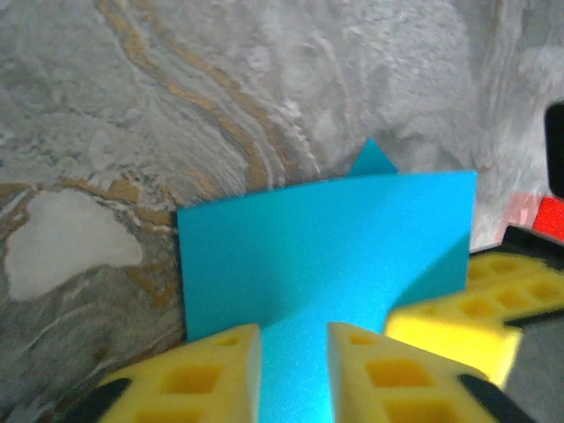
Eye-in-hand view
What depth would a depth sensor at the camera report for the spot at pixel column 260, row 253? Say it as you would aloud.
nine centimetres
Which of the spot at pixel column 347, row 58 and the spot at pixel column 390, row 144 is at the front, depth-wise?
the spot at pixel column 347, row 58
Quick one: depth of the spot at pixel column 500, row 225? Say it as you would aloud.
twenty-six centimetres
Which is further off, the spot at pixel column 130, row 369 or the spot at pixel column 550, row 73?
the spot at pixel column 550, row 73
